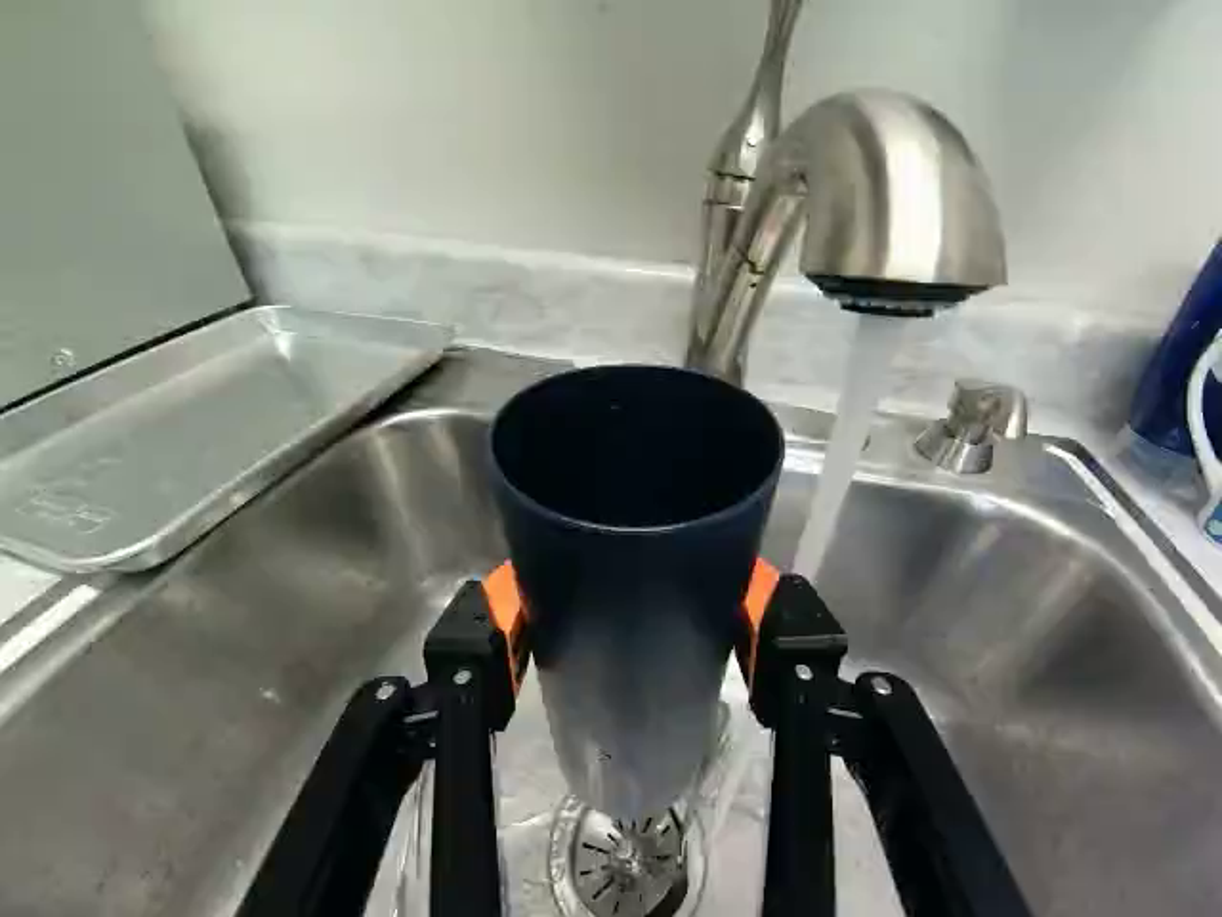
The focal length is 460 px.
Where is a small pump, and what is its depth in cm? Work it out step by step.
Pixel: (972, 426)
Edge pixels: (947, 470), (1006, 385)
Size in pixels = √((1006 - 947)² + (470 - 385)²) = 103 px
True size ≈ 7.0 cm
Distance = focal length · true size / size in pixels = 460 · 7.0 / 103 = 31.3 cm
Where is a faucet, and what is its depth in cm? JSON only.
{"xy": [898, 191], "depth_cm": 11.5}
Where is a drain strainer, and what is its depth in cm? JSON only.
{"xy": [629, 866], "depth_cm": 32.4}
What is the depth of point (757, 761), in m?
0.37
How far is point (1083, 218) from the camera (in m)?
0.34
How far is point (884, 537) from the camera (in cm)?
34.9
